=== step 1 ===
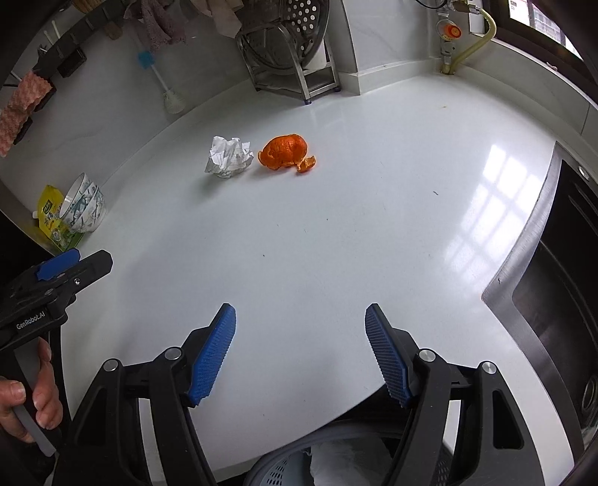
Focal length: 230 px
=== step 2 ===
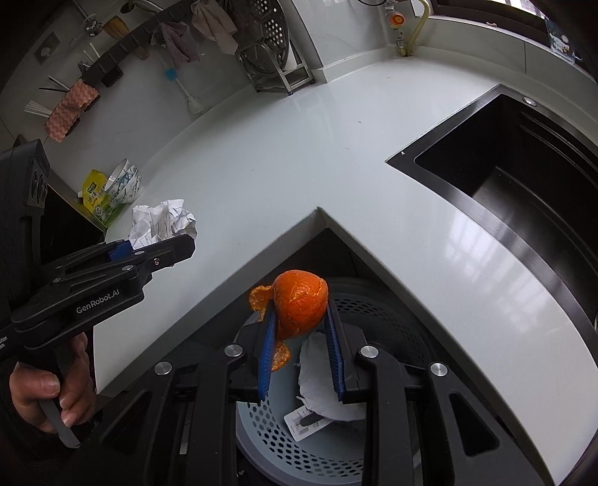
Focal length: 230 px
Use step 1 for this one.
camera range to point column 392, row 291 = 162 mm
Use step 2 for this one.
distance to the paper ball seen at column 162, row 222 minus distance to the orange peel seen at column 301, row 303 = 41 mm
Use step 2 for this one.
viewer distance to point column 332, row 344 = 87 mm
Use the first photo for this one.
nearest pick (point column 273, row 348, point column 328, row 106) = point column 273, row 348
